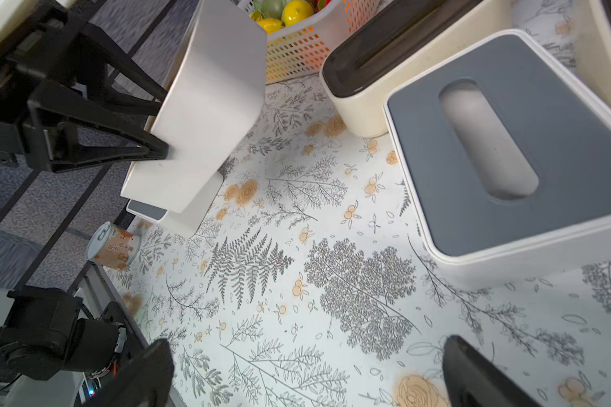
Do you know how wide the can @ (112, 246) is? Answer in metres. 0.092
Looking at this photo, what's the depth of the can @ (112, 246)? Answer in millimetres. 523
